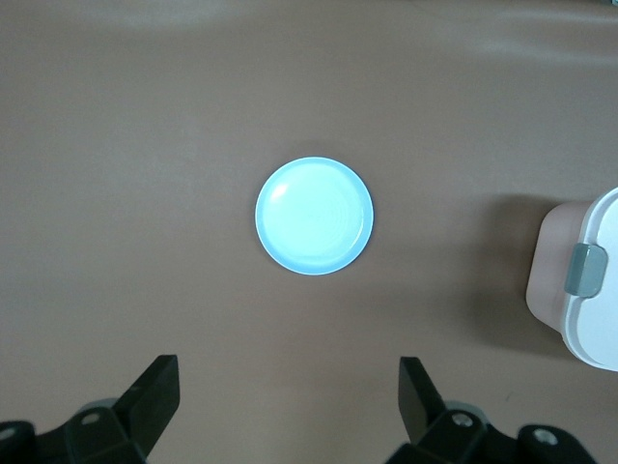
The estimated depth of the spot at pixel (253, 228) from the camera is 61cm.
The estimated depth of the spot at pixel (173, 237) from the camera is 61cm.
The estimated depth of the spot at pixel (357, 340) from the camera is 62cm.
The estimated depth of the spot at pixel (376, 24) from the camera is 58cm.
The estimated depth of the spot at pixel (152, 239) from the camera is 61cm.
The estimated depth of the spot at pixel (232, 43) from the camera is 59cm.
